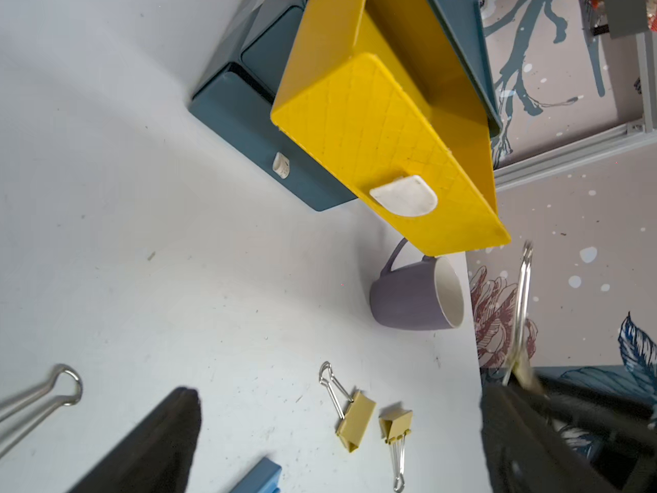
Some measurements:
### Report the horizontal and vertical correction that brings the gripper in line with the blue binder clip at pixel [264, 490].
left 60 millimeters and down 217 millimeters

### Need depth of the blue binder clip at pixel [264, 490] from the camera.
266 millimeters

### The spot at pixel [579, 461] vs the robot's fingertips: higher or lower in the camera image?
lower

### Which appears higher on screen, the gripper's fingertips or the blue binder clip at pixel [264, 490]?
the gripper's fingertips

